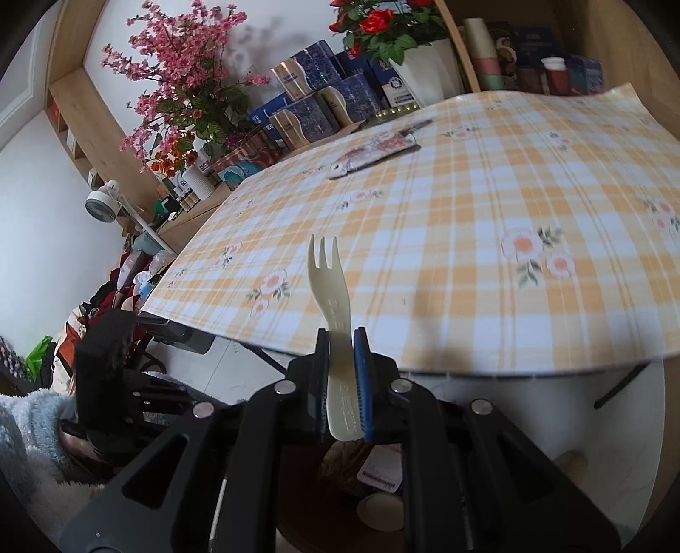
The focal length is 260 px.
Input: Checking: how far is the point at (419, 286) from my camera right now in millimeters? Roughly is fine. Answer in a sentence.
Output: It's 205 millimeters away.
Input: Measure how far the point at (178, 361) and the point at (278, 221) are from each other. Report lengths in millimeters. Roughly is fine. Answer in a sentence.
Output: It's about 1224 millimeters.
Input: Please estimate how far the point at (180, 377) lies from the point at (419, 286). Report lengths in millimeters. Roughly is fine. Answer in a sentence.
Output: It's about 1339 millimeters.
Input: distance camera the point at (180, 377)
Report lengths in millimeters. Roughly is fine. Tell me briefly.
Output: Depth: 1074 millimeters.
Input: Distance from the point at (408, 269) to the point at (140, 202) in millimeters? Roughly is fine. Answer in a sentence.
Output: I'd say 2006 millimeters.
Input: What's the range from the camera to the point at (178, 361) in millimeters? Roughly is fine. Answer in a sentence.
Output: Its depth is about 1170 millimeters.
